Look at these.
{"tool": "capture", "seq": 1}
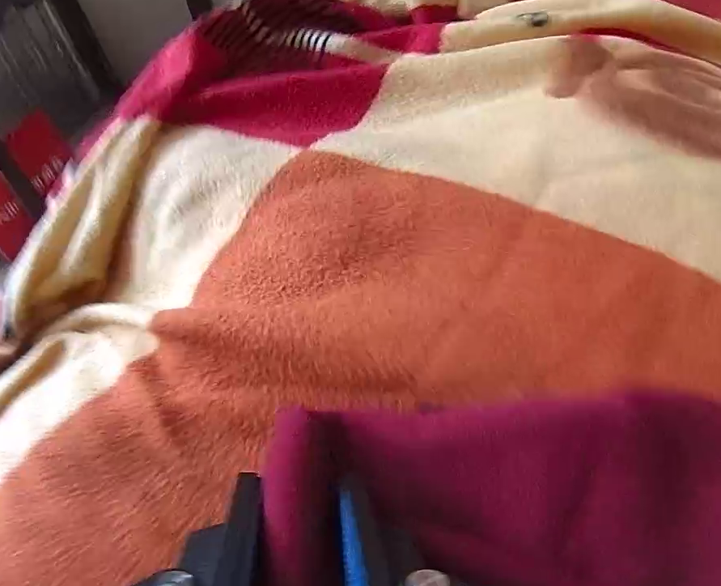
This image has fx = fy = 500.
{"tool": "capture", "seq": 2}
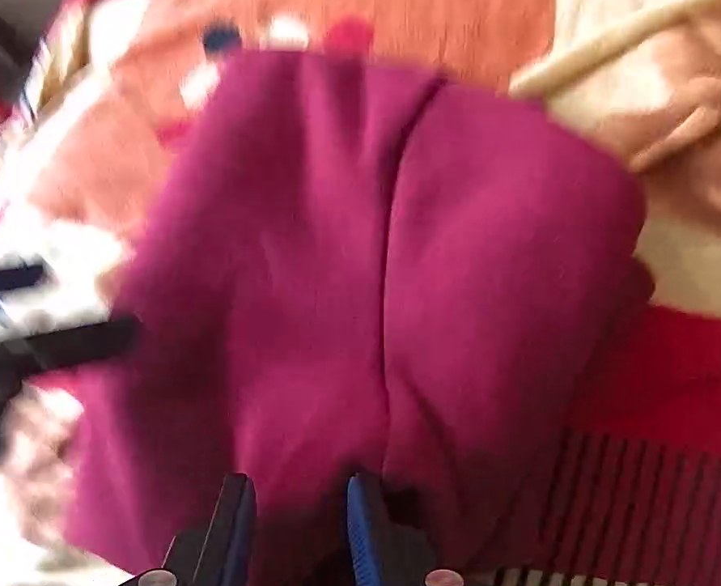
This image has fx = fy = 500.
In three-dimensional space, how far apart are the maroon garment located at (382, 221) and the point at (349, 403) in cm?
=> 5.9 cm
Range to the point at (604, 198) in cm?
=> 13.7 cm
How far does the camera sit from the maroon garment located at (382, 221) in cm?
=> 16.0 cm
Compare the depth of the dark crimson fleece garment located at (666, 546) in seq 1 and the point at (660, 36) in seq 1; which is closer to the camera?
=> the dark crimson fleece garment located at (666, 546) in seq 1
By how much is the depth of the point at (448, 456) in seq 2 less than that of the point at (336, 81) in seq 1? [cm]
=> 11.6 cm
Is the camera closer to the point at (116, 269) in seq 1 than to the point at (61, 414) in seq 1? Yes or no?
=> no
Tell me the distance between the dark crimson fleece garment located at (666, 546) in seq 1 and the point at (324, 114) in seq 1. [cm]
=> 22.1 cm
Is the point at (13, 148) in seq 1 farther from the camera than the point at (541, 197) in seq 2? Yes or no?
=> yes
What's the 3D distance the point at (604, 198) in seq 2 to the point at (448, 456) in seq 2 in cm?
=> 8.9 cm
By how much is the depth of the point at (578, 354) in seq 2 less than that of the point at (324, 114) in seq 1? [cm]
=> 10.0 cm
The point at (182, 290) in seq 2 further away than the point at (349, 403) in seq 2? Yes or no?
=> yes
